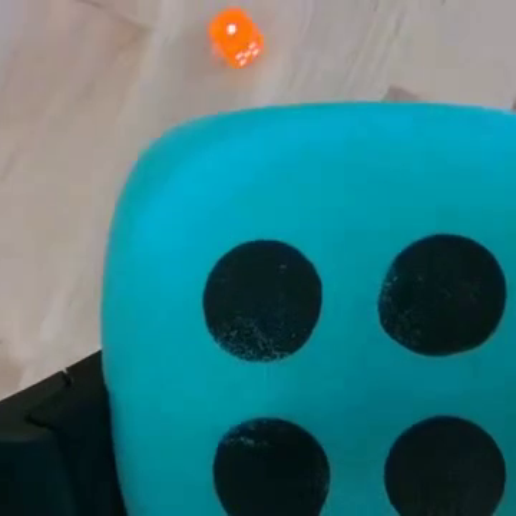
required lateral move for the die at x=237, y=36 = Left.
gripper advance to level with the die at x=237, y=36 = 3.1 inches.
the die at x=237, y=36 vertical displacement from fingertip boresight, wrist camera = Up: 2.8 inches.
